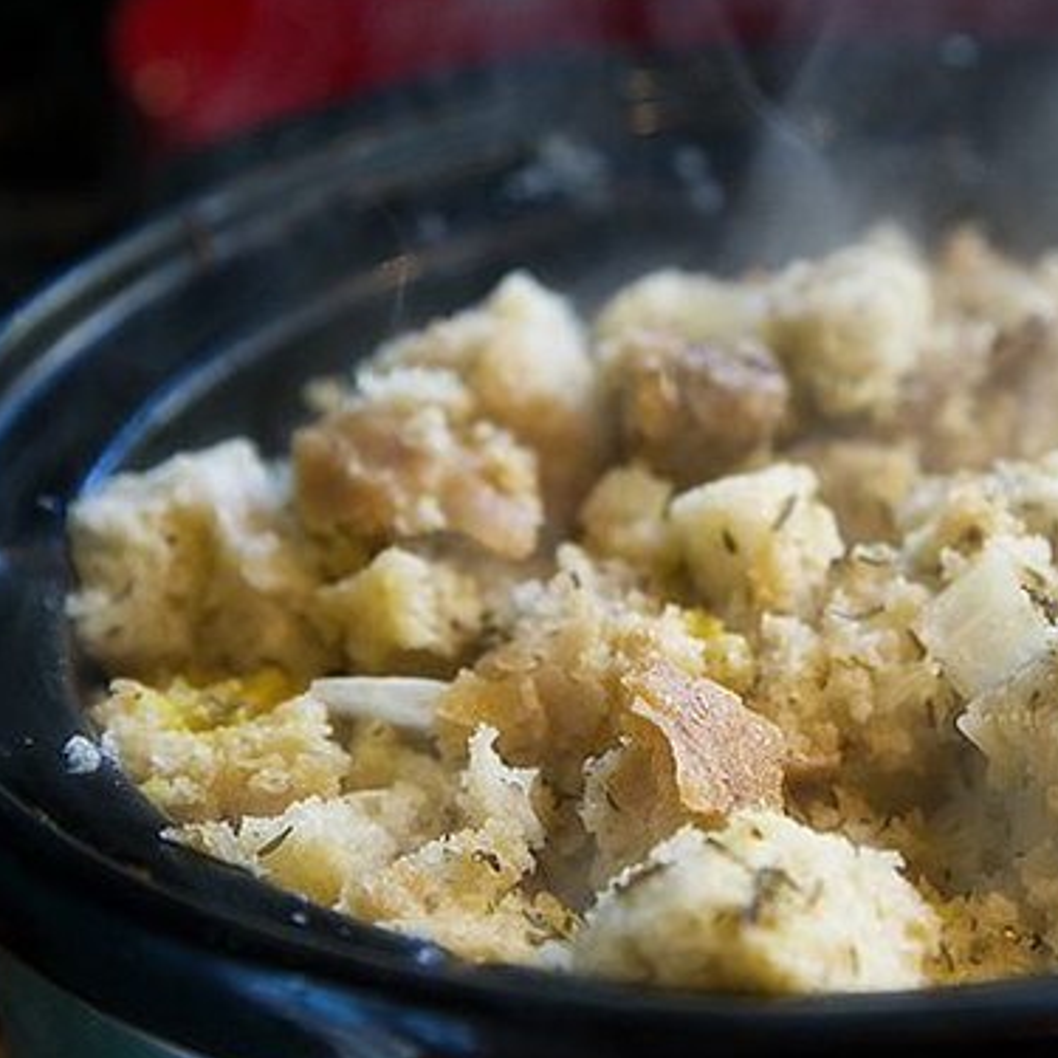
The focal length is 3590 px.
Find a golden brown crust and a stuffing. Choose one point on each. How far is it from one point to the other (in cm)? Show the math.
Golden brown crust: pixel (709, 740), depth ≈ 51.1 cm
Stuffing: pixel (850, 627), depth ≈ 54.1 cm
Gap in the image plane ≈ 2.5 cm
Depth gap = 54.1 - 51.1 = 3.0 cm
Straight-line distance = √(gap in the image plane² + depth gap²) = √(2.5² + 3.0²) = 3.9 cm
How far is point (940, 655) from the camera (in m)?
0.528
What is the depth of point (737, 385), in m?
0.601
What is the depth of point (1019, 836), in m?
0.516
